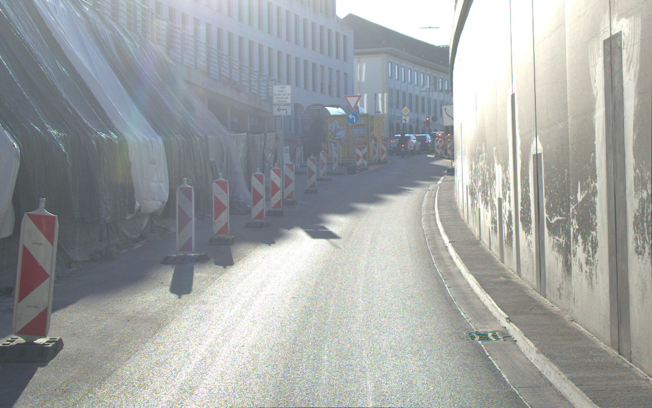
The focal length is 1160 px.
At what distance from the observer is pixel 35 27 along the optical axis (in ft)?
63.2

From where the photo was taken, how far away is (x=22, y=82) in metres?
15.8

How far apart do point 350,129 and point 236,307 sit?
2052 inches

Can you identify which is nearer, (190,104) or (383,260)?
(383,260)

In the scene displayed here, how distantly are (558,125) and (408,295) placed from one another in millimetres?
3245

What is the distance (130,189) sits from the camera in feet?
65.0

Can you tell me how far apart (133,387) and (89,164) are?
8.96 m

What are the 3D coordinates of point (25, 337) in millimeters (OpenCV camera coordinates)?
(-2486, 1139, 9689)

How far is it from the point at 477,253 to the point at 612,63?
9.68 meters

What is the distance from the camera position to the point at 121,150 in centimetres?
1933

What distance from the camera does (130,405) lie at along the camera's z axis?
25.3ft

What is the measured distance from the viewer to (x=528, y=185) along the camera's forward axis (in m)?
14.6

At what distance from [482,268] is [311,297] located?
335cm

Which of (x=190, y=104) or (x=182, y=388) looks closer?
(x=182, y=388)

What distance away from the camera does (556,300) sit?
41.4 ft

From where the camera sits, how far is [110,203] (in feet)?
58.5

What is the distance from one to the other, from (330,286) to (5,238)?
4.20 meters

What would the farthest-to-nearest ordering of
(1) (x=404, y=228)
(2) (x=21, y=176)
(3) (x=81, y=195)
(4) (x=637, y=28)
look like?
(1) (x=404, y=228) → (3) (x=81, y=195) → (2) (x=21, y=176) → (4) (x=637, y=28)

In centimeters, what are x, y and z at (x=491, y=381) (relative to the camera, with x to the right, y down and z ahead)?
(126, 136, 879)

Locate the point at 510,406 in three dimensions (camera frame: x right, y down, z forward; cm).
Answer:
(125, 138, 783)

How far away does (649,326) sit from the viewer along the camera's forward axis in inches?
328

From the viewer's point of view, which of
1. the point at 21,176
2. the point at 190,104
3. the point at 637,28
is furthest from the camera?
the point at 190,104

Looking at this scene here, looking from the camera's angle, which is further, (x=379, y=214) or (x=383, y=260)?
(x=379, y=214)
